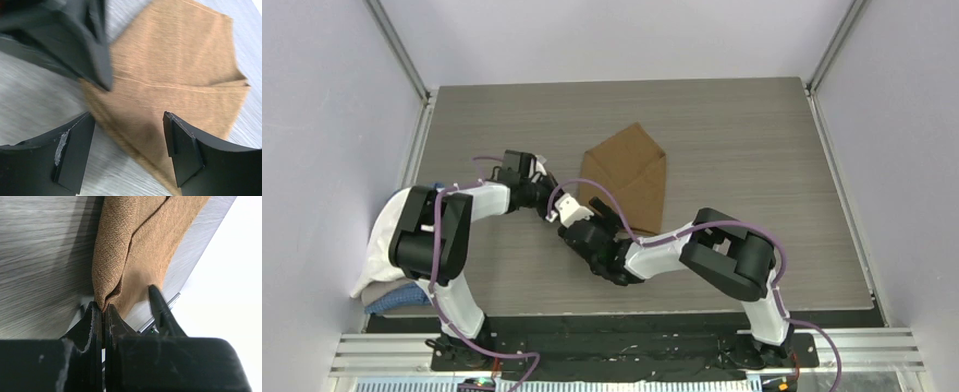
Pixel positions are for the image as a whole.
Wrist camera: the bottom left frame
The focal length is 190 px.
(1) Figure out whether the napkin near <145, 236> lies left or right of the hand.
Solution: Right.
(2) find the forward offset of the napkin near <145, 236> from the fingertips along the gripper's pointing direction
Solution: 2.7 inches.
